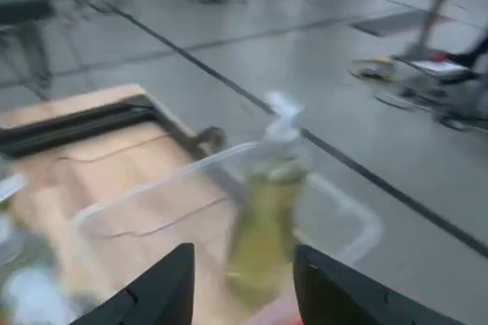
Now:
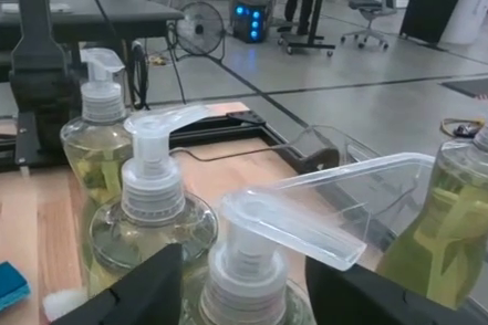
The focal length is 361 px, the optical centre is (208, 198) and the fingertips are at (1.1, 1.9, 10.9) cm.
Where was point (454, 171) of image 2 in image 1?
[257, 174]
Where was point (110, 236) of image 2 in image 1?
out of view
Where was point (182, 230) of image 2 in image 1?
[25, 261]
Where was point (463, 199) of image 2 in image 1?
[267, 189]
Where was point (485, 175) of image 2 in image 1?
[276, 173]
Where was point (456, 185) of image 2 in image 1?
[261, 182]
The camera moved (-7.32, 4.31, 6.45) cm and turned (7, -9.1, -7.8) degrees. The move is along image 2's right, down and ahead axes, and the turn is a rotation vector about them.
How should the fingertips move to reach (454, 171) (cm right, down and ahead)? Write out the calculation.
Same point in image 1: (257, 174)
Lens distortion: small
With the camera's turn undone = (257, 174) rotated by (-7, 9.1, 7.8) degrees = (317, 229)
Disparity in x = 317 - 454 = -137 px
Pixels from centre = 317 - 208 = 109 px
Depth = (focal length · move right - pixels from centre · move ahead) / disparity = (361 · (-7.32) - 109 · 6.45) / (-137) = (-2642.52 - 703.05) / (-137) = -3345.57 / (-137) = 24.4 cm
Right of the camera ≈ 16.8 cm
Down from the camera ≈ -1.8 cm
Offset = (right, down, depth) - fingertips = (16.8, -1.8, 24.4) - (1.1, 1.9, 10.9) = (15.7, -3.7, 13.5) cm
If I closed now, would that point be between the fingertips? no
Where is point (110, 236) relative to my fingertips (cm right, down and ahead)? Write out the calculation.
Same point in image 1: out of view, so can't triangulate
Depth ≈ 16.9 cm
Right of the camera = (x - centre x) · depth / focal length = (110 - 208) · 16.9 / 361 = -4.6 cm
Down from the camera = (y - centre y) · depth / focal length = (236 - 198) · 16.9 / 361 = 1.8 cm
Offset = (right, down, depth) - fingertips = (-4.6, 1.8, 16.9) - (1.1, 1.9, 10.9) = (-5.7, -0.1, 6.0) cm
If I closed now, would that point be between the fingertips? no
